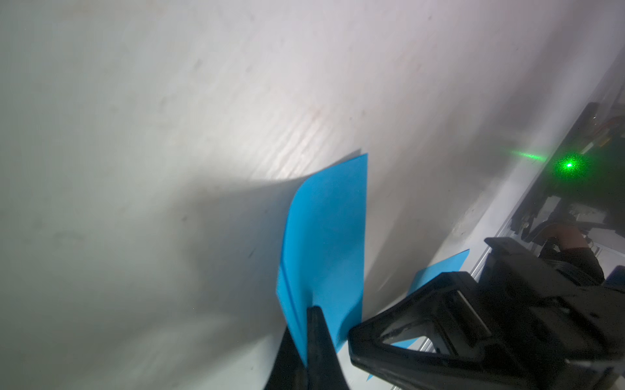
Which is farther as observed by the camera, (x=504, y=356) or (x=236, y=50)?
(x=504, y=356)

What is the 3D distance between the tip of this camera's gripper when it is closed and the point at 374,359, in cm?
7.0

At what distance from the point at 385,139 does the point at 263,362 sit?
0.319 feet

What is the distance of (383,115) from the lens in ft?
0.24

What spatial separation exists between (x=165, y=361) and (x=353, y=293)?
3.48 inches

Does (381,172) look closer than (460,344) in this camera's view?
Yes

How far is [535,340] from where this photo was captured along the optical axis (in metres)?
0.11

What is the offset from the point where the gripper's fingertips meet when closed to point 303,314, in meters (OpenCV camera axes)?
(-0.002, -0.007, -0.011)

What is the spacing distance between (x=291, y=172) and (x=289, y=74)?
23 millimetres

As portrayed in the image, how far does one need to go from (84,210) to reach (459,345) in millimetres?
194

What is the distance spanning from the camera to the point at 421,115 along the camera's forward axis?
84 mm

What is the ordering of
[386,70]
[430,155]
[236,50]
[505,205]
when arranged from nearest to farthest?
1. [236,50]
2. [386,70]
3. [430,155]
4. [505,205]

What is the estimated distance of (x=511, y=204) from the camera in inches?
11.13

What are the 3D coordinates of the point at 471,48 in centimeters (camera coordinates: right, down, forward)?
(6.5, -5.4, 8.7)

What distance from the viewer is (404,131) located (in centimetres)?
8.2

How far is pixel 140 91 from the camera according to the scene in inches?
1.53

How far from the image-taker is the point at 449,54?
8.0 centimetres

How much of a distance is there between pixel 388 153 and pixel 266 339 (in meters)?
0.08

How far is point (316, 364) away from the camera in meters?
0.06

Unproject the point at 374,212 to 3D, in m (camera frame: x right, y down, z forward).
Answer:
(0.029, 0.008, 0.096)

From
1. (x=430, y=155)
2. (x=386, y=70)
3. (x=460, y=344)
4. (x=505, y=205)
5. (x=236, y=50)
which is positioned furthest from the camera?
(x=505, y=205)

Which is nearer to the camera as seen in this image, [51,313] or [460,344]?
[51,313]

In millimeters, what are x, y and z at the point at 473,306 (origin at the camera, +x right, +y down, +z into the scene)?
(108, 70, 143)

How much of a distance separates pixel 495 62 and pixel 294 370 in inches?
5.72

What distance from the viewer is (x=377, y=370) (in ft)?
0.43

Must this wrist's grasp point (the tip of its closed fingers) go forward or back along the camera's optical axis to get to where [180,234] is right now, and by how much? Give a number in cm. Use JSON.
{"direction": "back", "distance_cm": 4.5}

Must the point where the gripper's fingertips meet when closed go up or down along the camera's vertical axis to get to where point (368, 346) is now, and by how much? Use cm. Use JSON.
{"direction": "down", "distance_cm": 4.0}
